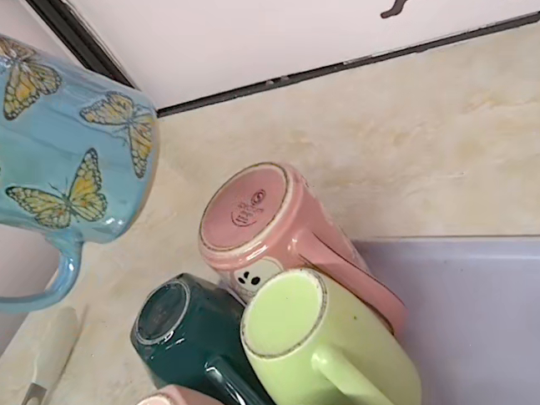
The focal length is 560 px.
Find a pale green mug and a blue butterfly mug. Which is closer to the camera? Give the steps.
Pale green mug: at (328, 358), depth: about 30.1 cm
Blue butterfly mug: at (27, 143), depth: about 26.1 cm
Comparison: 26.1 < 30.1
Answer: blue butterfly mug
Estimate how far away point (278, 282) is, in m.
0.34
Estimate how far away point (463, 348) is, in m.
0.36
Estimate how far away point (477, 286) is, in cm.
38.2
